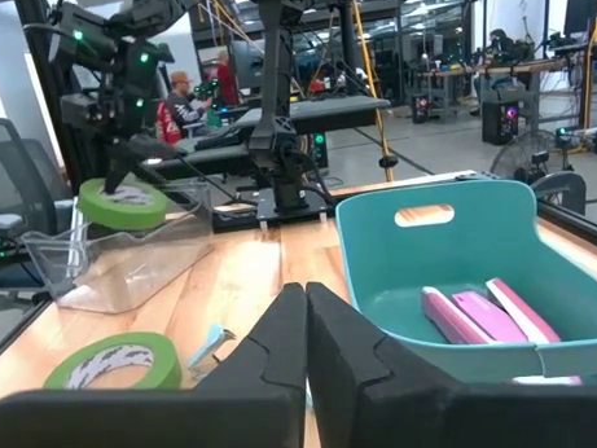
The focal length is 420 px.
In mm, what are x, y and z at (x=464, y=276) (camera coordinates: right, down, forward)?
(178, 57, 465)

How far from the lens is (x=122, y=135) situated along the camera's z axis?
1.824 feet

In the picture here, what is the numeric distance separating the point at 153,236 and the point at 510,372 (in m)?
0.47

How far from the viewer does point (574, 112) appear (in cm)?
448.9

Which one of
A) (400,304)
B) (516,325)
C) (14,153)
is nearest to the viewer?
(516,325)

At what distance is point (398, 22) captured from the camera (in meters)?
5.04

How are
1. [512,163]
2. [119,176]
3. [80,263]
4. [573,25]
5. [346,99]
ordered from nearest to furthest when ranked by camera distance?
[80,263]
[119,176]
[346,99]
[512,163]
[573,25]

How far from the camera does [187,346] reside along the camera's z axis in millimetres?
434

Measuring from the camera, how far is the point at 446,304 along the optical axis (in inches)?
15.19

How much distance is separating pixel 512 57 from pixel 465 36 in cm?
70.6

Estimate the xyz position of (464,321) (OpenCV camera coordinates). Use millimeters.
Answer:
(136, 81, 355)

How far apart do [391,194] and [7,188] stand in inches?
79.83

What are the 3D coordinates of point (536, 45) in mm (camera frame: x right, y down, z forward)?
(2508, -1881, 4618)

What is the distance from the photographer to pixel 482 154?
4.42 metres

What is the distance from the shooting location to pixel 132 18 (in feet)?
1.72

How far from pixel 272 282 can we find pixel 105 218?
9.36 inches

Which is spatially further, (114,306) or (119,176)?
(119,176)

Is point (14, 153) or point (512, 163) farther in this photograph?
point (512, 163)

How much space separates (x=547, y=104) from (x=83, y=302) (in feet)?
17.52

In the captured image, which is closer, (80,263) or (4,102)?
(80,263)

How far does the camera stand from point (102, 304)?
0.52 m

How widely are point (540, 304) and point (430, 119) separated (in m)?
5.75

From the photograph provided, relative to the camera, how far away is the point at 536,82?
451.5 centimetres
